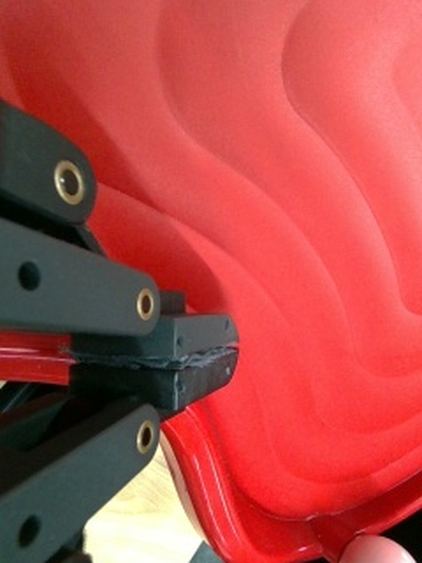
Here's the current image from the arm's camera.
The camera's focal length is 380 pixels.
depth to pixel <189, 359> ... 0.09 m
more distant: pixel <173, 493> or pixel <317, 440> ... pixel <173, 493>
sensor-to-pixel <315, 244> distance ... 0.12 m
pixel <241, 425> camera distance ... 0.13 m
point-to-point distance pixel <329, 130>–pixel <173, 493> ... 0.51 m
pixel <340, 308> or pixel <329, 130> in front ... pixel <329, 130>
